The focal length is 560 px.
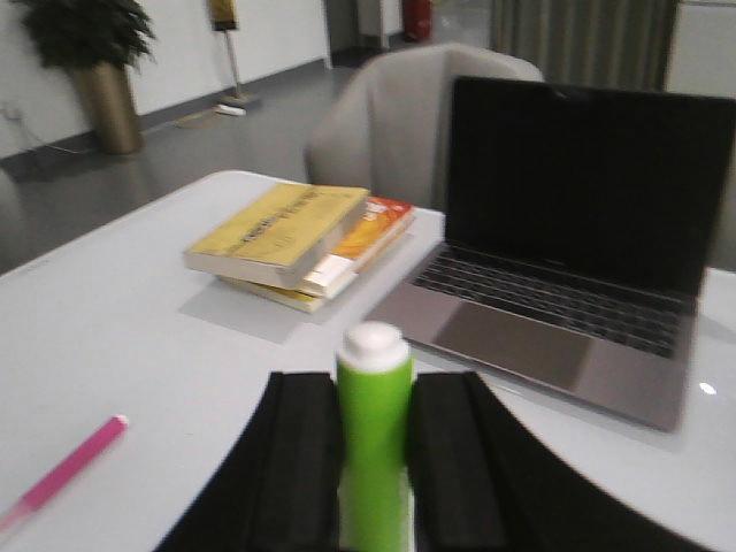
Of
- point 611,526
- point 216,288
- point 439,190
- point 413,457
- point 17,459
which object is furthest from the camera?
point 439,190

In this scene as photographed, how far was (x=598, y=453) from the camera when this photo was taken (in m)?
0.450

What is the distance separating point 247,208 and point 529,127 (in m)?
0.361

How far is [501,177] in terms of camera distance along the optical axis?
2.211 feet

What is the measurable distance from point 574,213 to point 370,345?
0.592 m

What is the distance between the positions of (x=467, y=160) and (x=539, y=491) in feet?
2.093

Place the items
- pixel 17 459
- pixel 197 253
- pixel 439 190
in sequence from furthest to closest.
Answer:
pixel 439 190
pixel 197 253
pixel 17 459

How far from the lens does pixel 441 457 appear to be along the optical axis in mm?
92

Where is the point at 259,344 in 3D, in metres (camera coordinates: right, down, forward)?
(-0.110, 0.085, 0.592)

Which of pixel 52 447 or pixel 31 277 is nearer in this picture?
pixel 52 447

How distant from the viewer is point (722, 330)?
0.575 m

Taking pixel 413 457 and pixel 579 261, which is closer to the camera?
pixel 413 457

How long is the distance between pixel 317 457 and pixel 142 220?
2.798 ft

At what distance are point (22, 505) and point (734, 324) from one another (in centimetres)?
66.1

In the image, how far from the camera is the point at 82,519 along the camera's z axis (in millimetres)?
423

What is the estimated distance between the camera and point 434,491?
86 mm

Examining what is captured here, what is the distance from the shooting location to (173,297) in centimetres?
67.9

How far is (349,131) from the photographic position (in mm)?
1105

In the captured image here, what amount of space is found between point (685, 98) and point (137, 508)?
1.969ft

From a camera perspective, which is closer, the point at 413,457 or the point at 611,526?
the point at 611,526

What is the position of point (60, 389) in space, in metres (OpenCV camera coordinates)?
(-0.291, 0.121, 0.547)

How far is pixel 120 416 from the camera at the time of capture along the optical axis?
19.32 inches

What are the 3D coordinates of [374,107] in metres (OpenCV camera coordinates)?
(0.020, -0.304, 1.110)
